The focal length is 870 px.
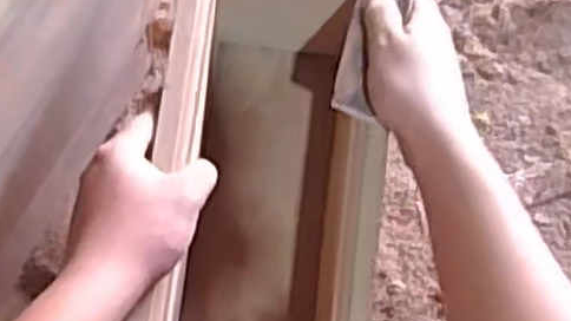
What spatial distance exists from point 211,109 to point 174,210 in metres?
0.210

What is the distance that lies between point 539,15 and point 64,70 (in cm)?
51.0

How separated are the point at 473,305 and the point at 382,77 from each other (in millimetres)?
161

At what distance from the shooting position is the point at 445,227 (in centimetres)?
50.1

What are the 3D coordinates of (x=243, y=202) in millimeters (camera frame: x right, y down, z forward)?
(-34, 34, 700)

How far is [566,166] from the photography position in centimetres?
86.7

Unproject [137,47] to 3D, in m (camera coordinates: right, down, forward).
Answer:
(-0.130, -0.098, 0.773)

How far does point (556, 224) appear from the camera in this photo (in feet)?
2.798

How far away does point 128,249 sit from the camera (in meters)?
0.493

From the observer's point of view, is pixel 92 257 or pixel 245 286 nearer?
pixel 92 257

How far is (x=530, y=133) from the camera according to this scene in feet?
2.888

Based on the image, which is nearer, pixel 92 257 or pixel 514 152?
pixel 92 257

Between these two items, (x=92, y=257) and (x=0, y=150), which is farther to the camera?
(x=0, y=150)

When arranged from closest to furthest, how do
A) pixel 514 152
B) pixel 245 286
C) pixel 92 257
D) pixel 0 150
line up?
pixel 92 257 < pixel 0 150 < pixel 245 286 < pixel 514 152

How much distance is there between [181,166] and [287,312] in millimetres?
163

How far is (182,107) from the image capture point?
0.575 meters

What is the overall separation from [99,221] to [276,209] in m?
0.216

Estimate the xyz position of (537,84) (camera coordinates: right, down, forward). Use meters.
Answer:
(0.256, -0.077, 0.894)

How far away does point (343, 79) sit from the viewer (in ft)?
1.922

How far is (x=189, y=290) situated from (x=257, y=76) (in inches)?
7.27

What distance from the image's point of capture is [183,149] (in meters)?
0.570

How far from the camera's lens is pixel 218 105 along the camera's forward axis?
28.30 inches

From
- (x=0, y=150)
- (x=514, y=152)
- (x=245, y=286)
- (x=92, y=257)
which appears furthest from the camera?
(x=514, y=152)
